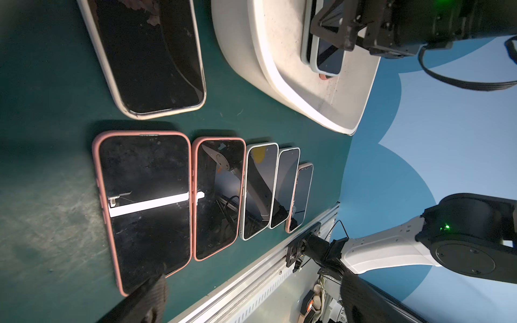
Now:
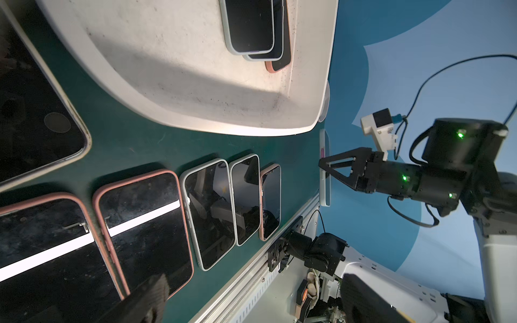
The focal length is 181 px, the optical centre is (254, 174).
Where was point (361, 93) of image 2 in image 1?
[391, 116]
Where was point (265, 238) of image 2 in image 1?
[289, 231]
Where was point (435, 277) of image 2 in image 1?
[449, 311]
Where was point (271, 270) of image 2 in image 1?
[287, 265]
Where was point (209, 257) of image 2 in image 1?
[249, 229]
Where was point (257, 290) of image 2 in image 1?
[274, 282]
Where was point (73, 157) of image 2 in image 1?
[194, 106]
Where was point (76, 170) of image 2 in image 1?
[189, 119]
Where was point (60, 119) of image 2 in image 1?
[195, 76]
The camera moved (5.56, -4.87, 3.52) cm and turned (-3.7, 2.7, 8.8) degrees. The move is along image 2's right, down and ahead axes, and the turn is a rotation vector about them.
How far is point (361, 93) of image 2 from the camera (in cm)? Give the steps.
Same point in image 1: (391, 116)
Lens distortion: small
Without the rotation = (391, 116) rotated by (3.7, -2.7, -8.8) degrees = (370, 85)
Shift in x = 370 - 361 = 9 px, too small to triangulate
Depth by eye ≈ 58.6 cm
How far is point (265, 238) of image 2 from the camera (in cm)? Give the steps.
Same point in image 1: (289, 231)
Lens distortion: small
Without the rotation = (289, 231) rotated by (3.7, -2.7, -8.8) degrees = (287, 213)
Shift in y = 213 - 238 = -25 px
Pixels from centre = 213 - 174 = 39 px
Depth = (focal length * move down - pixels from centre * move ahead) / shift = (181 * (-4.87) - 39 * 3.52) / (-25) = (-881.47 - 137.28) / (-25) = -1018.75 / (-25) = 40.8 cm
